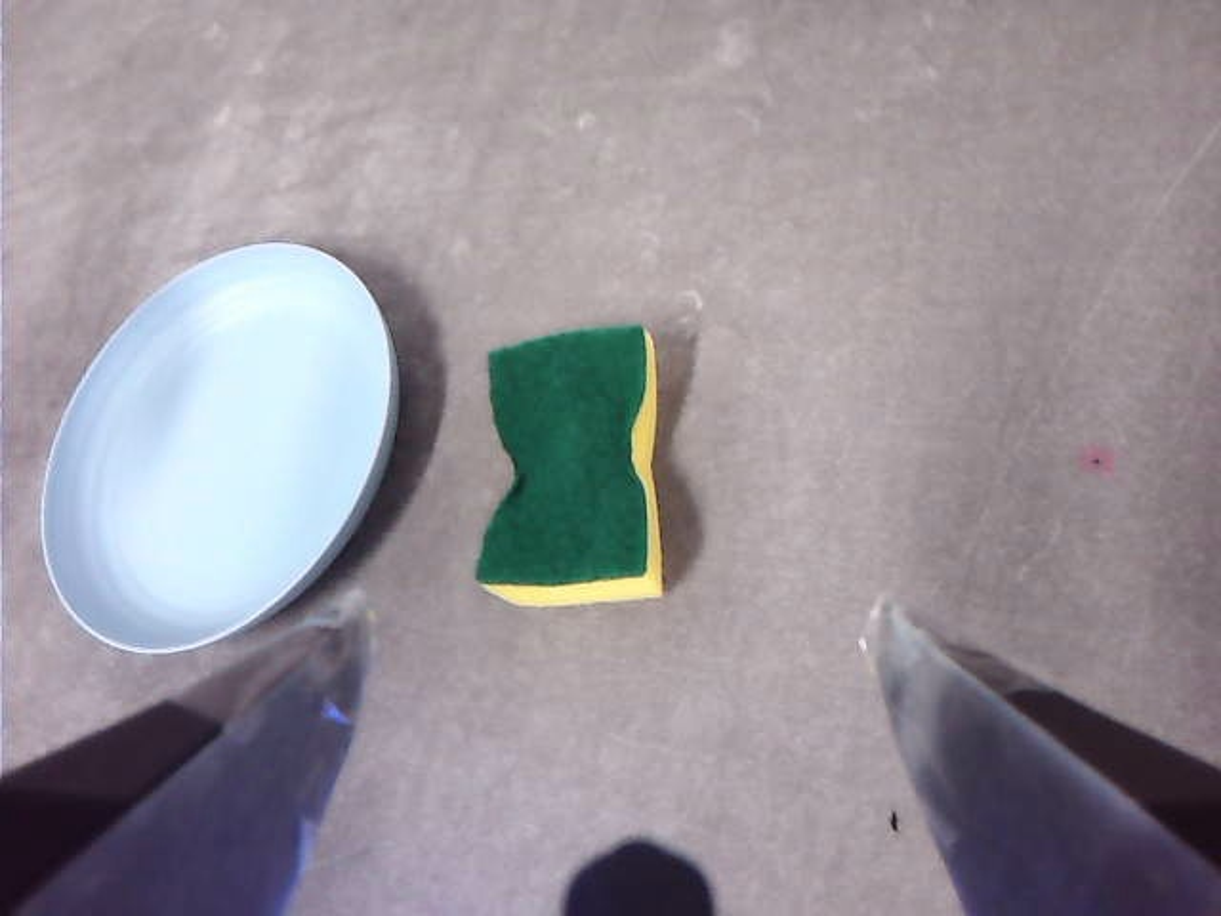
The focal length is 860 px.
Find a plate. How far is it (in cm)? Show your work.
Pixel: (226, 434)
Edge pixels: (91, 630), (349, 270)
Apparent span = sqrt((349 - 91)^2 + (630 - 270)^2) = 443 px
Physical span ≈ 20.4 cm
Distance from the camera = focal length * physical span / apparent span = 860 * 20.4 / 443 = 39.6 cm
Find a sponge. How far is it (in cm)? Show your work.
Pixel: (575, 533)
Edge pixels: (562, 334), (570, 603)
Apparent span = sqrt((570 - 562)^2 + (603 - 334)^2) = 269 px
Physical span ≈ 10.3 cm
Distance from the camera = focal length * physical span / apparent span = 860 * 10.3 / 269 = 32.9 cm
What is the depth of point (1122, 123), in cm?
32.1
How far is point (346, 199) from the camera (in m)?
0.463
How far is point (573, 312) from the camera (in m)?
0.383
